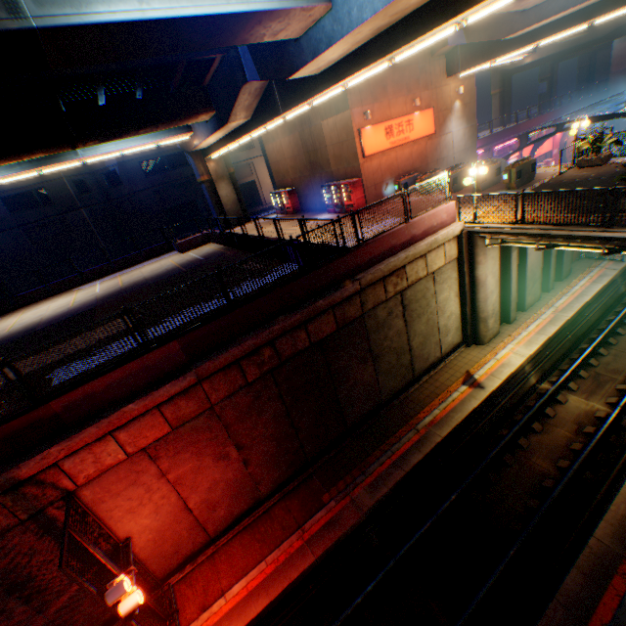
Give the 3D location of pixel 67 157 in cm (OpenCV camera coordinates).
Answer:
(-1479, -936, 1889)

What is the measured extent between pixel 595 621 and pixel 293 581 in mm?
7245

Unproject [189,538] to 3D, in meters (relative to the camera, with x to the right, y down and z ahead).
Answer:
(-3.97, 7.24, 10.05)

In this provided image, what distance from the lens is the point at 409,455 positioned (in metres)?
11.5

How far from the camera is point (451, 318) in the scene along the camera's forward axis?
1490cm

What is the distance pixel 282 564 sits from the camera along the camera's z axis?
9.52 meters

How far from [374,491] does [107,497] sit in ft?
26.4

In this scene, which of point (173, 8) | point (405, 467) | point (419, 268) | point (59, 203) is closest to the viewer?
point (173, 8)

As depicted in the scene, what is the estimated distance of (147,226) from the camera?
118ft

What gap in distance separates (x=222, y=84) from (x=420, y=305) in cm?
1456

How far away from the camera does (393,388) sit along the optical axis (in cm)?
1384

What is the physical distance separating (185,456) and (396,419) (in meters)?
8.24

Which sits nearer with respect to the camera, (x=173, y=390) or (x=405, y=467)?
(x=173, y=390)

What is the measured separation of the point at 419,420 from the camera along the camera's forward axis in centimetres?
1274

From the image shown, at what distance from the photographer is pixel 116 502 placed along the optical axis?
27.8ft

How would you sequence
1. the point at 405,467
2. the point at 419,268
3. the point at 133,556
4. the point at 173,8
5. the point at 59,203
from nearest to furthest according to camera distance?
the point at 173,8
the point at 133,556
the point at 405,467
the point at 419,268
the point at 59,203

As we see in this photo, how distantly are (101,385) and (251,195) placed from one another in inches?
1608

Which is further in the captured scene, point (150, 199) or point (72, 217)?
point (150, 199)

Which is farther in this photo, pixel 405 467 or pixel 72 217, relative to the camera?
pixel 72 217

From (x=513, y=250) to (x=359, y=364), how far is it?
9.43 m

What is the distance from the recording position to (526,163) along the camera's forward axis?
1558 cm

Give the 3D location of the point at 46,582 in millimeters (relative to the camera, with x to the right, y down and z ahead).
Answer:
(-6846, 6921, 8039)

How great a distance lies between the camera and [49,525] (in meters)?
7.74
